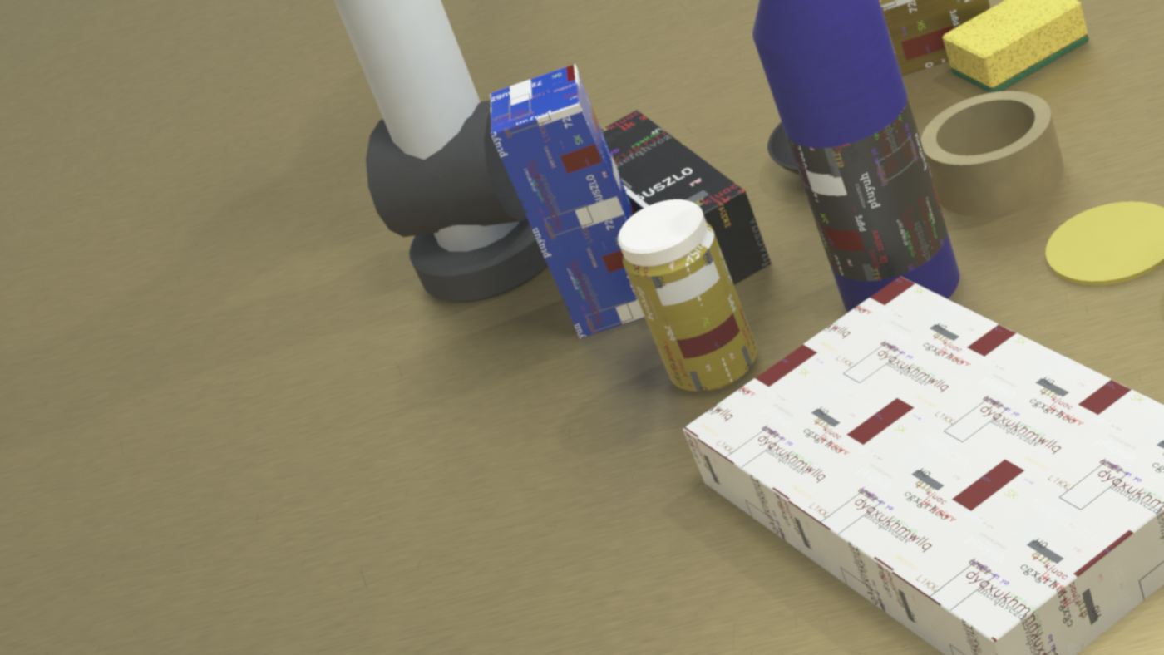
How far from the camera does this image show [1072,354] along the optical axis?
131.5 centimetres

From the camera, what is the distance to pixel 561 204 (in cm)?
147.1

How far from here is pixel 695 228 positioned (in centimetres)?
135.8

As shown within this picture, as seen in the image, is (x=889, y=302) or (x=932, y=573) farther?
(x=889, y=302)

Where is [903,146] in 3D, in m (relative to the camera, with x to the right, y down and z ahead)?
(0.221, -0.124, 1.344)

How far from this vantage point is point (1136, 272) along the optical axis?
1.356 metres

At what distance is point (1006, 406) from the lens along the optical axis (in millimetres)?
1215

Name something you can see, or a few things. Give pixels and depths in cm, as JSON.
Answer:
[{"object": "sponge", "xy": [1014, 41], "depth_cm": 160.2}]

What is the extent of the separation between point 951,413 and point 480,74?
35.28 inches

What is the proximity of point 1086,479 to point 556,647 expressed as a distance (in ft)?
1.158

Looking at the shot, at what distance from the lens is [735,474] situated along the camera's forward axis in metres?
1.273

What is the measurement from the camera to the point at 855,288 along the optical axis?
4.615ft

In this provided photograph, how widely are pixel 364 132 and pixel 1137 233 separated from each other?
2.834 ft

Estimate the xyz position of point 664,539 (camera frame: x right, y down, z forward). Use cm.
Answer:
(5.5, 14.2, 130.8)

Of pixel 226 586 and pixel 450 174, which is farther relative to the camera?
pixel 450 174

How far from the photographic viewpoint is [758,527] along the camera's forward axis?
1.285m

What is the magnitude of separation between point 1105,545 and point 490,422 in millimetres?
540

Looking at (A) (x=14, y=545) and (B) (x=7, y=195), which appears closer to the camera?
(A) (x=14, y=545)
